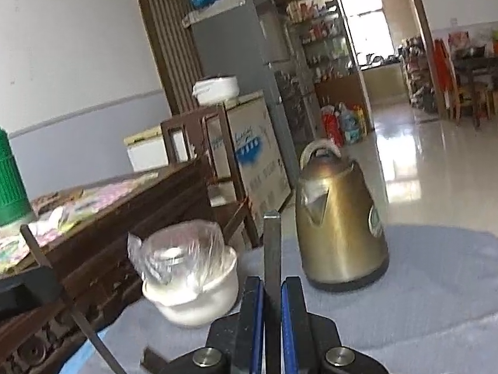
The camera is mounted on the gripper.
the brass-coloured kettle at pixel column 341, row 239 real width: 13cm
the brass-coloured kettle at pixel column 341, row 239 max extent: 25cm
